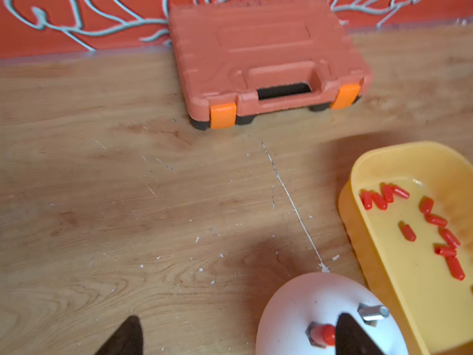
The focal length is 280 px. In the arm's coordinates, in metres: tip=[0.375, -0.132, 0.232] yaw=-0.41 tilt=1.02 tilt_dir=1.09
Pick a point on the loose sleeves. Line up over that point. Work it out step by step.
Loose sleeves: pixel (454, 268)
Where the gripper would land: (212, 342)
Gap right in the picture ≈ 0.282 m
Gap up in the picture ≈ 0.070 m
Picture right, in the arm's axes = (cos(yaw), sin(yaw)) = (cos(-0.41), sin(-0.41)) = (0.917, -0.399)
Picture up, in the arm's axes = (-sin(yaw), cos(yaw)) = (0.399, 0.917)
Move = gap right · picture right + gap up · picture up = 0.282 · (0.917, -0.399) + 0.070 · (0.399, 0.917) = (0.287, -0.048) m
New position = tip + move = (0.375, -0.132) + (0.287, -0.048) = (0.662, -0.180) m
Length of the move = √(0.287² + (-0.048)²) = 0.291 m
Lined up before the move (within 0.02 m)? 0.291 ≥ 0.02, so no
